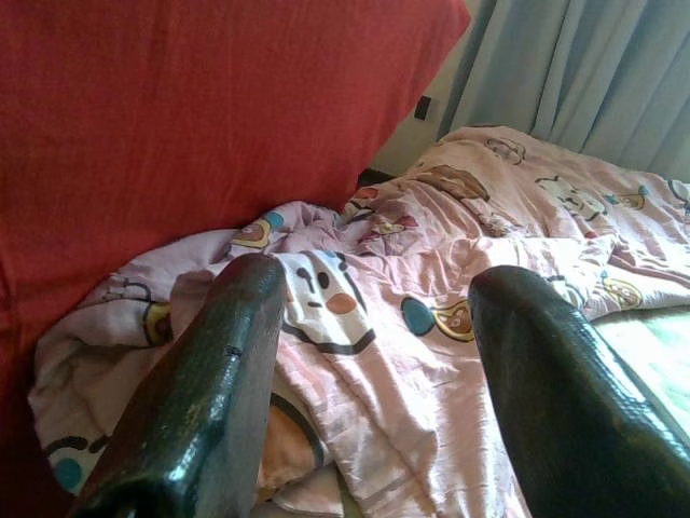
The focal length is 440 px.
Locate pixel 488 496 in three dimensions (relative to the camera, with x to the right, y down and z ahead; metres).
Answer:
(0.134, 0.215, 0.389)

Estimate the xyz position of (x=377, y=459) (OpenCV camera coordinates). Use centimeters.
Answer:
(3.5, 18.8, 40.8)

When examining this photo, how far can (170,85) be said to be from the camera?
32.7 centimetres

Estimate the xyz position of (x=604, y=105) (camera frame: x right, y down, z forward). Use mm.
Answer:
(825, -485, 1334)

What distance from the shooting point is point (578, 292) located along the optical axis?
2.145ft

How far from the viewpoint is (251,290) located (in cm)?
8.5

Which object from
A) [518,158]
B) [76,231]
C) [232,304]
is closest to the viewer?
[232,304]

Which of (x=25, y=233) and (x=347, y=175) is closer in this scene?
(x=25, y=233)

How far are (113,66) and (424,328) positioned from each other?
41.4cm

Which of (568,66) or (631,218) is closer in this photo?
(631,218)

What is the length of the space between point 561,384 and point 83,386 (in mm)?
466

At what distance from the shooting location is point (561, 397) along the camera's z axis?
0.065 metres

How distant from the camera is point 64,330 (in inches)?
16.63

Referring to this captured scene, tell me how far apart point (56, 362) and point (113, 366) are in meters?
0.053

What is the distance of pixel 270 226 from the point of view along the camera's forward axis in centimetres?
61.3

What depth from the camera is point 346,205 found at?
99.2 centimetres

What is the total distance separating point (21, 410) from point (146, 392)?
47.5cm

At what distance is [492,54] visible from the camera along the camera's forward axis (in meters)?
1.337

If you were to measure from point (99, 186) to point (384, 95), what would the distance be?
431 mm

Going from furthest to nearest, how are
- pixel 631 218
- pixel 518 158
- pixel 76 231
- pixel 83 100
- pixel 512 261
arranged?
1. pixel 518 158
2. pixel 631 218
3. pixel 512 261
4. pixel 76 231
5. pixel 83 100

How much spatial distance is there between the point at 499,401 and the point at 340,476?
0.362 meters

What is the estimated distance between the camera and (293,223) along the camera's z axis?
67.9 centimetres

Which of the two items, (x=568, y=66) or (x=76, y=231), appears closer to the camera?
(x=76, y=231)
